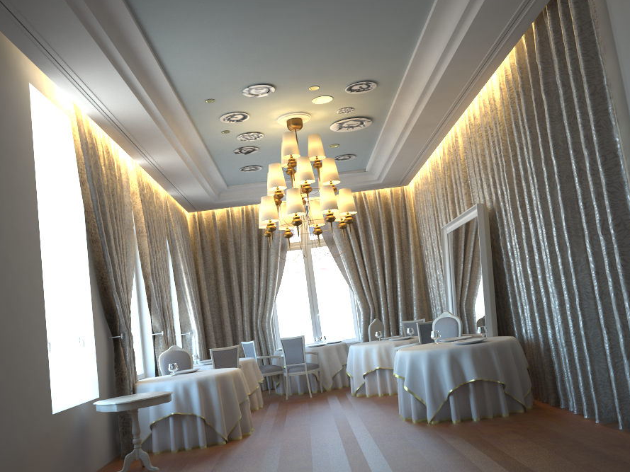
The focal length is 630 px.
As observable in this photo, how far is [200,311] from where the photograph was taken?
44.0 feet

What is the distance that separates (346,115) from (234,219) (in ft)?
17.7

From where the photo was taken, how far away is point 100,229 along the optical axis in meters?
7.57

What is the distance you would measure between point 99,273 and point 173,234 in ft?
15.1

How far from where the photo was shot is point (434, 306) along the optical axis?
13278 millimetres

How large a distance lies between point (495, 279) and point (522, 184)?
75.0 inches

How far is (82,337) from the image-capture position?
7.29 meters

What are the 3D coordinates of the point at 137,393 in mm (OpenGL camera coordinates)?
(-2010, -1793, -7074)

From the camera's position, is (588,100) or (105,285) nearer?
(588,100)

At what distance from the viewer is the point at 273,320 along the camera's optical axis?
13899 mm

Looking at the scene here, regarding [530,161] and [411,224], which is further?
[411,224]

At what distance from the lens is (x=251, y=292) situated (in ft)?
45.4

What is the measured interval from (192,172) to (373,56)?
4364 millimetres

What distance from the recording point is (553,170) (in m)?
6.79

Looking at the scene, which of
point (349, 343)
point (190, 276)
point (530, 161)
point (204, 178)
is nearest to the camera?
point (530, 161)

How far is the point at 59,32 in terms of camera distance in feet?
17.7

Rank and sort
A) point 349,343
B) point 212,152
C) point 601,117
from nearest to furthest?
point 601,117
point 212,152
point 349,343

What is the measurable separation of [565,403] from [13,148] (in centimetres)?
640

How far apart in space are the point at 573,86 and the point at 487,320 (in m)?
3.47

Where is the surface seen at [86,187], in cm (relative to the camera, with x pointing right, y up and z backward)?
(-271, 58, -741)

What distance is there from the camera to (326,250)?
20835 millimetres

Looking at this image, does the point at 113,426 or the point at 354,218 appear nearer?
the point at 113,426

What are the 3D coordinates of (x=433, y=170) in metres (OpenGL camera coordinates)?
(2.25, 1.24, -12.01)
